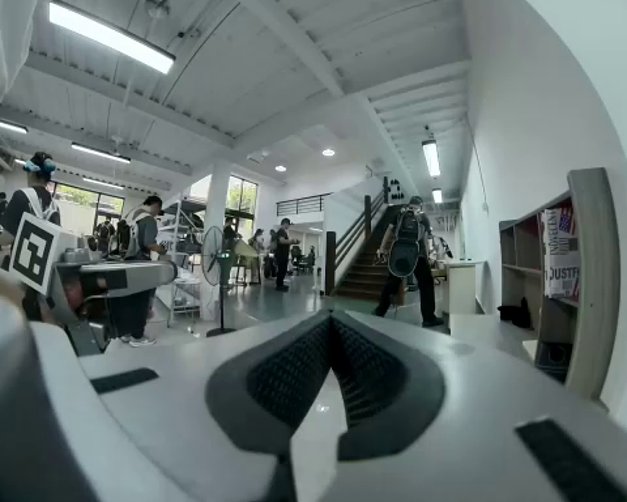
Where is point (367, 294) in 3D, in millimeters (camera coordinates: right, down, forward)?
(1051, 882, 3806)

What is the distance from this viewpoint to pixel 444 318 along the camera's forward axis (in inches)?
91.95

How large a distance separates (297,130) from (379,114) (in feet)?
3.557

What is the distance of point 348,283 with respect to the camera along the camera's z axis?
4.318m

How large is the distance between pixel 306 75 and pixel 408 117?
1412 mm

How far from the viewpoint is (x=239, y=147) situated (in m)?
2.685

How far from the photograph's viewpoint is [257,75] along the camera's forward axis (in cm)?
151.8

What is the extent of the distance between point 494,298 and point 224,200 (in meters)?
3.971

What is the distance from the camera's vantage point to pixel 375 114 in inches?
76.73

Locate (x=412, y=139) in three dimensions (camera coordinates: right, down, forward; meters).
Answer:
(1.503, -1.677, 2.465)

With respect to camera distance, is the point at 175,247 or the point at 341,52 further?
the point at 175,247

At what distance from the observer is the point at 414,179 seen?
404.0 cm

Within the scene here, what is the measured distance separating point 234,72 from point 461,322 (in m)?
2.907

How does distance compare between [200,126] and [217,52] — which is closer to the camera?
[217,52]

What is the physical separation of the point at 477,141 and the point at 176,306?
468.8cm

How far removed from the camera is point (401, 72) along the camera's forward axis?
1.207 m

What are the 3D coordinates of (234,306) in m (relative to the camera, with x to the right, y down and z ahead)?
(-1.237, 0.890, 3.037)

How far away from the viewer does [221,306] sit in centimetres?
252.7

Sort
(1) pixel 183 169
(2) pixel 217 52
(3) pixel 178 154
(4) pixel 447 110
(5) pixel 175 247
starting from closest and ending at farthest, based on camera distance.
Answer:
(2) pixel 217 52 → (4) pixel 447 110 → (5) pixel 175 247 → (3) pixel 178 154 → (1) pixel 183 169

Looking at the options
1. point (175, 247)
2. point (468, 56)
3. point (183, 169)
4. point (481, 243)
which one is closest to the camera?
point (468, 56)

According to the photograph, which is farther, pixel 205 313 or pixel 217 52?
pixel 205 313

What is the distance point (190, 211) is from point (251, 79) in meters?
2.336

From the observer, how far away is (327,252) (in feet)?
13.150
